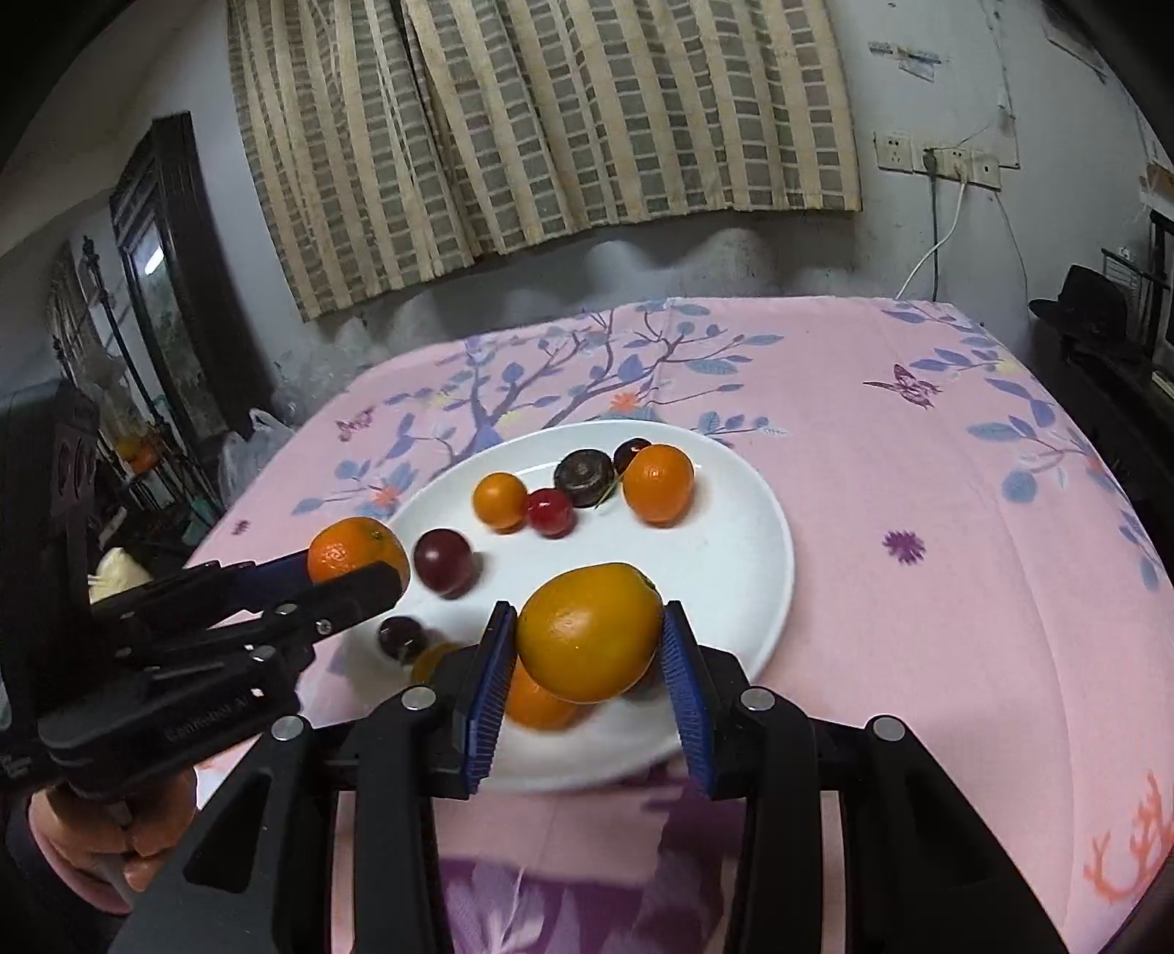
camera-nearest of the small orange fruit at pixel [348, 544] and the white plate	the small orange fruit
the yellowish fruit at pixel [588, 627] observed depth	0.103 meters
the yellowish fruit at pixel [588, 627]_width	0.039 meters
